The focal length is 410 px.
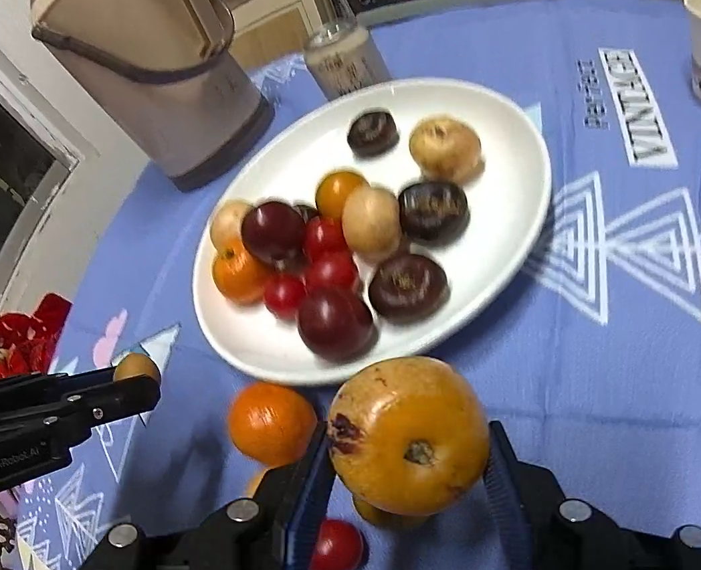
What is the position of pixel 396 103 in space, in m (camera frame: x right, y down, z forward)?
(0.034, -0.155, 0.324)

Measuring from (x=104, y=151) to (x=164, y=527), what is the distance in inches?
54.85

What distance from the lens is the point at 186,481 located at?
0.25m

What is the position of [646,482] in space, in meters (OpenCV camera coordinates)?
(0.130, 0.086, 0.131)

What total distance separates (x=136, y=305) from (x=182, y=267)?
7.6 cm

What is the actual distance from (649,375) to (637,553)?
0.13 m

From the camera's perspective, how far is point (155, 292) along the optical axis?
1.276 feet

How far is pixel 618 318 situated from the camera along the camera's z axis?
0.18 meters

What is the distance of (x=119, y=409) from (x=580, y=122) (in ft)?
1.14

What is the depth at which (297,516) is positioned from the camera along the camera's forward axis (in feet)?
0.25

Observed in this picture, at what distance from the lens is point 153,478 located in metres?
0.27

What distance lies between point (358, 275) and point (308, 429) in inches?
3.68

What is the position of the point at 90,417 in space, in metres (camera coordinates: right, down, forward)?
(-0.120, 0.054, 0.152)

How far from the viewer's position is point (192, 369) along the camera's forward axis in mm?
302

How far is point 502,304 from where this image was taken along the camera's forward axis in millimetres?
214

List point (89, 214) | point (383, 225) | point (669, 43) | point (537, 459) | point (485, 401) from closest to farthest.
1. point (537, 459)
2. point (485, 401)
3. point (383, 225)
4. point (669, 43)
5. point (89, 214)

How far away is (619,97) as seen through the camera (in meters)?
0.25

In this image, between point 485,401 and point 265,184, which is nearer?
point 485,401

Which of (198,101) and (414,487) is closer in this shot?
(414,487)

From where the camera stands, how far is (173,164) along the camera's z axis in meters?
0.44

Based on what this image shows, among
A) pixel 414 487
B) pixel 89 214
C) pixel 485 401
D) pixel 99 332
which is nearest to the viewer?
pixel 414 487

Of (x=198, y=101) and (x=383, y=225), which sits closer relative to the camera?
(x=383, y=225)

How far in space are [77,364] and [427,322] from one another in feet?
1.39
